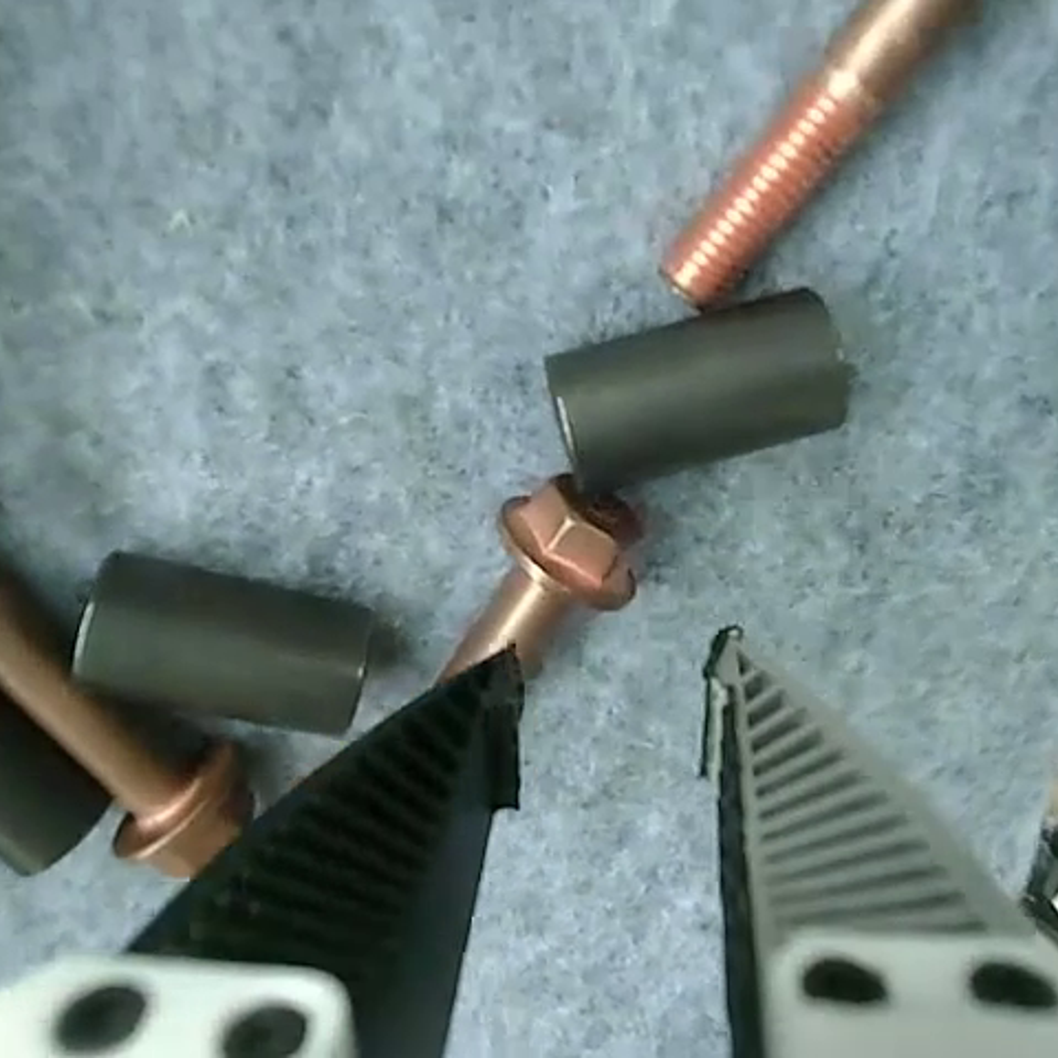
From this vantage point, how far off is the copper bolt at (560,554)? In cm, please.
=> 12.2 centimetres
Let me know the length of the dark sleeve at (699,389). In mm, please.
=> 34 millimetres
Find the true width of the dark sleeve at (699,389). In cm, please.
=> 1.8 centimetres
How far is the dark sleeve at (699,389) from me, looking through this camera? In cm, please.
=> 11.5 centimetres
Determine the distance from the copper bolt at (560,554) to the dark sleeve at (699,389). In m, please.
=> 0.026 metres
